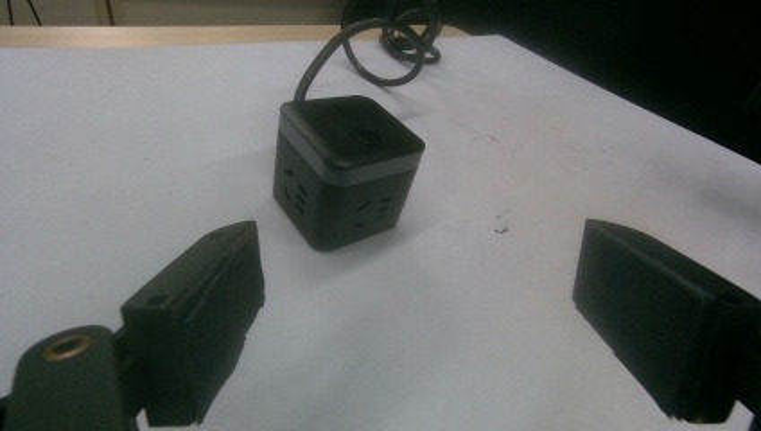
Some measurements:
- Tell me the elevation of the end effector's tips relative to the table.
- 0.079 meters
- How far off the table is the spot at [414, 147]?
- 0.057 meters
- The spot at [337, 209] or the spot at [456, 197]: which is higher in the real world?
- the spot at [337, 209]
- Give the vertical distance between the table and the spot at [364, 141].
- 0.058 meters
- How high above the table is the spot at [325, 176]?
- 0.048 meters
